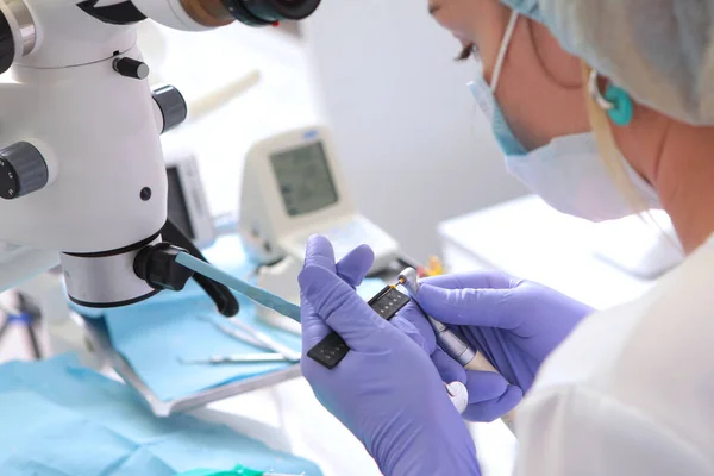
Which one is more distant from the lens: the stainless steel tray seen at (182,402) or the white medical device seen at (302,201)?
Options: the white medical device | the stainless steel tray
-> the white medical device
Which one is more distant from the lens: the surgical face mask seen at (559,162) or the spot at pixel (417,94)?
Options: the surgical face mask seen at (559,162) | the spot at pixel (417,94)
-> the spot at pixel (417,94)
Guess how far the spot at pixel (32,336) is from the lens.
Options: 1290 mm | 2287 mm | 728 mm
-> 1290 mm
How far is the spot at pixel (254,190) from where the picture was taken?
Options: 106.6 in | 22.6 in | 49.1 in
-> 49.1 in
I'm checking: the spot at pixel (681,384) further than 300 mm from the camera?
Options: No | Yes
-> Yes
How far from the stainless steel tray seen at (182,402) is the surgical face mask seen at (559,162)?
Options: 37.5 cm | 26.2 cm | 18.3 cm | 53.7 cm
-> 37.5 cm
